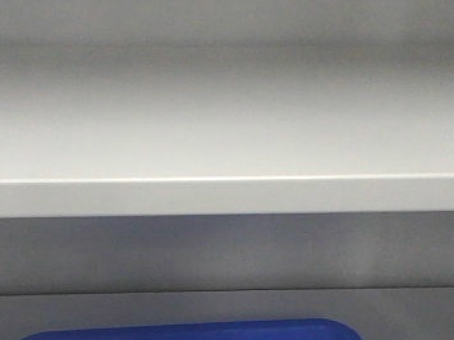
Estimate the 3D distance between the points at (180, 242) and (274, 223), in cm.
10.8
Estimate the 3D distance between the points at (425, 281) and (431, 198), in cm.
48.5
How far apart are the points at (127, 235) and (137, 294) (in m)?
0.07
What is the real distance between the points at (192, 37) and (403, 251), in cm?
34.5
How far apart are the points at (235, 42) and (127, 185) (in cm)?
37.9
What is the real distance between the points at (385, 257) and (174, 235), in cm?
24.9
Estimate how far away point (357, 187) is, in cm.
29.8
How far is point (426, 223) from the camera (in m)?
0.72
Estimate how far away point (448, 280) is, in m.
0.75
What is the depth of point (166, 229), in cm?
71.3
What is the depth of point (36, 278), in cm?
72.4
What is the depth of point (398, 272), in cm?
74.7
